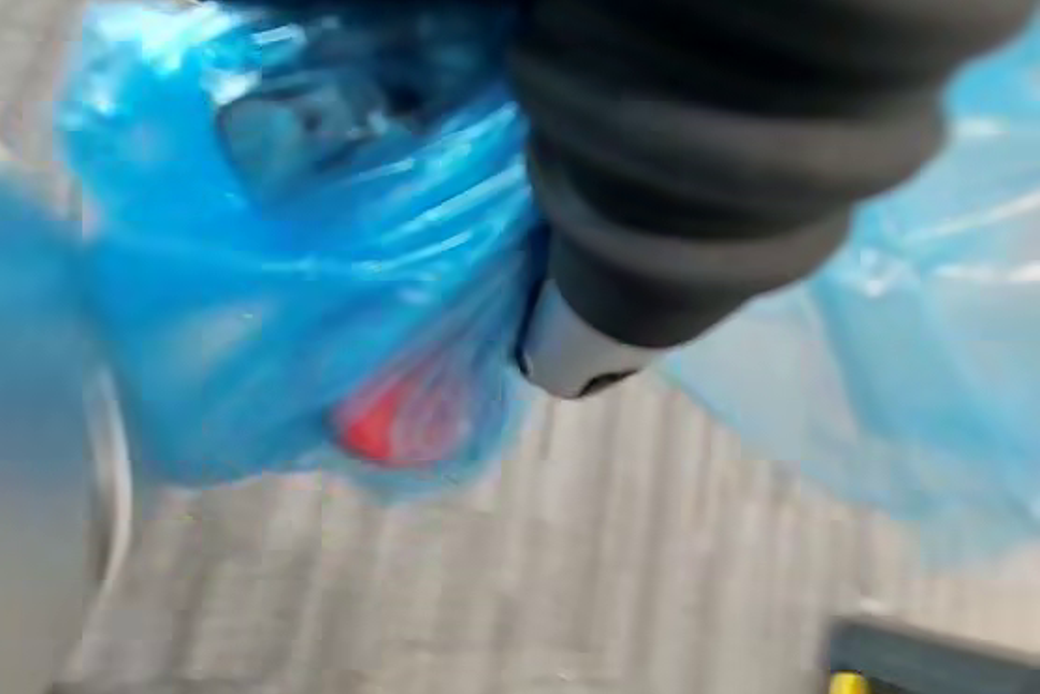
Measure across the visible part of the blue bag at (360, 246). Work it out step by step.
Physical size ≈ 6.8 cm
Endpoints: (89, 255), (538, 241)
Size in the image = √((538 − 89)² + (255 − 241)²) = 449 px
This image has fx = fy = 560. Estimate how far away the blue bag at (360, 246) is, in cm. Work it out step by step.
Depth = focal length × physical size / size in the image = 560 × 6.8 / 449 = 8.5 cm
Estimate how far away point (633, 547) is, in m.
0.86
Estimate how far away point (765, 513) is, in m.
1.02
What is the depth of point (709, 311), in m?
0.07
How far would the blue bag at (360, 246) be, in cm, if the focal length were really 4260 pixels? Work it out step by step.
Depth = focal length × physical size / size in the image = 4260 × 6.8 / 449 = 64.5 cm
